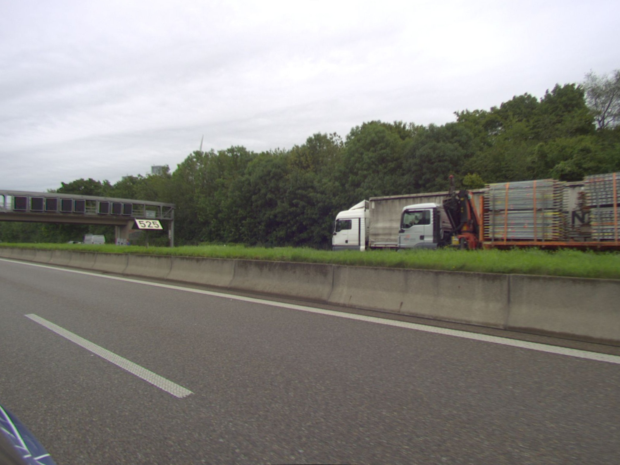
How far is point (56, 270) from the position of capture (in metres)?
19.2

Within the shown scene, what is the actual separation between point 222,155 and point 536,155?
1972 inches

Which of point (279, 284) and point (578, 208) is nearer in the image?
point (279, 284)

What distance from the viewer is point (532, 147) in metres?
36.3

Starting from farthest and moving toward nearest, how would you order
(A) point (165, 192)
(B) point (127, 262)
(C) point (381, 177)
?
(A) point (165, 192), (C) point (381, 177), (B) point (127, 262)

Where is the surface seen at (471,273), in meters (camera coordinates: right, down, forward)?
(2.65, 0.66, 6.33)

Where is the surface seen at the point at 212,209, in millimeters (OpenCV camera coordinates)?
(-16227, -3799, 64718)

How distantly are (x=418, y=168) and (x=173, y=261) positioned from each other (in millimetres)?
31838

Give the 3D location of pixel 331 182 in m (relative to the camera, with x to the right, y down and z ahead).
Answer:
(2.65, -6.03, 47.55)

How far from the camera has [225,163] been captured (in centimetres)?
6864

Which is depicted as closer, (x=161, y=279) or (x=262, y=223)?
(x=161, y=279)

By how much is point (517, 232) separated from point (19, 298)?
15.5 meters

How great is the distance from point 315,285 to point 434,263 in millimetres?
2716

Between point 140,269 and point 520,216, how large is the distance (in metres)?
13.9

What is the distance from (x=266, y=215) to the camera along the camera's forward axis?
2104 inches

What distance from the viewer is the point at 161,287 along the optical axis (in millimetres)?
11690

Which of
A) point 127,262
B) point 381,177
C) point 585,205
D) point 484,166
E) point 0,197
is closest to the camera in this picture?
point 585,205

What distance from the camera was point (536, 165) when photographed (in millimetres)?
33372

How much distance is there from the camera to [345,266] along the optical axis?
26.4 ft

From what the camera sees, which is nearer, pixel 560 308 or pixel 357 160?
pixel 560 308

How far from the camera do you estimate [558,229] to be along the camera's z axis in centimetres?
1445

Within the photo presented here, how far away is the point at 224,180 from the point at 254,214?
8.52 metres

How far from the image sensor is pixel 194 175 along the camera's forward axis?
7284 centimetres
